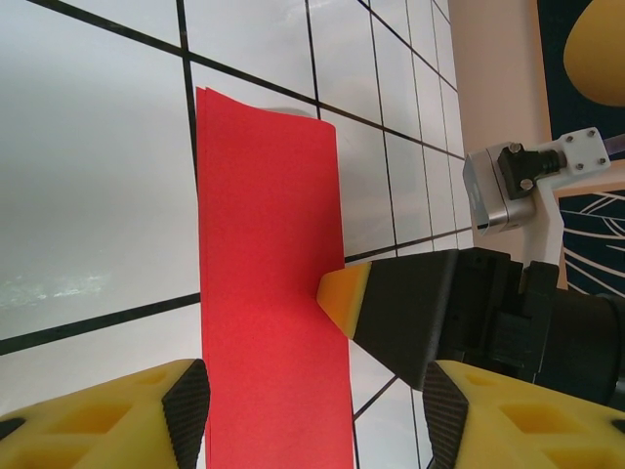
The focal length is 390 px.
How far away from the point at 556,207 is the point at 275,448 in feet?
0.570

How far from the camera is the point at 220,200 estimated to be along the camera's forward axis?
0.168 m

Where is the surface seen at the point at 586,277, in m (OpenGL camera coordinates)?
(0.398, -0.058, -0.552)

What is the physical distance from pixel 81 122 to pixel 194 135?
4.5 cm

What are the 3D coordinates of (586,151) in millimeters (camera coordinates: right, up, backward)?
(127, 39, -176)

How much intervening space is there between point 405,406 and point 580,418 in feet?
0.901

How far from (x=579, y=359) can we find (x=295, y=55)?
0.686 feet

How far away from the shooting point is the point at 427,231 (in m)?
0.394

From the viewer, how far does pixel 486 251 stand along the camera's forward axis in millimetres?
161

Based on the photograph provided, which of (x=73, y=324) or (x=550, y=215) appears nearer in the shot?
(x=73, y=324)

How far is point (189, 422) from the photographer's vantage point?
0.084 m

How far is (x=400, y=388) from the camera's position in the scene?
0.308m

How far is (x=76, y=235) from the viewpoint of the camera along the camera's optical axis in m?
0.118

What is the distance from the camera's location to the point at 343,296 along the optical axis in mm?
181

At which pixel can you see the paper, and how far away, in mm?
(269, 275), 190 mm

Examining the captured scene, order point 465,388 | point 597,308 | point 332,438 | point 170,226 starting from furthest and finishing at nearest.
point 332,438 → point 597,308 → point 170,226 → point 465,388

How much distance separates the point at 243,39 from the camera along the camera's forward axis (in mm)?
189
